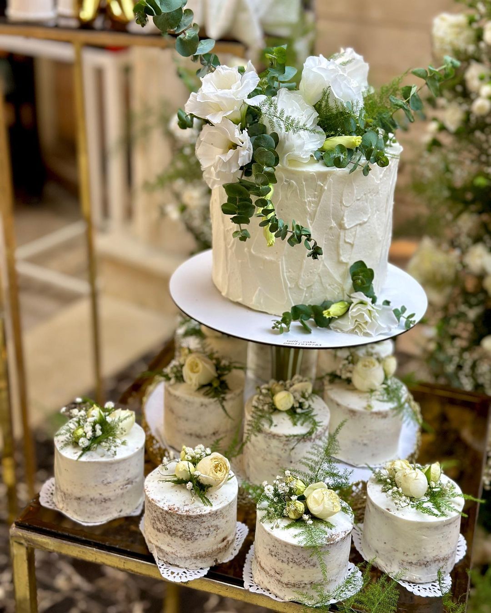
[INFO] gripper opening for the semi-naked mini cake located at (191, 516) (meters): 0.09
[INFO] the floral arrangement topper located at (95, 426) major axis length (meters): 0.08
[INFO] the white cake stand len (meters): 0.27
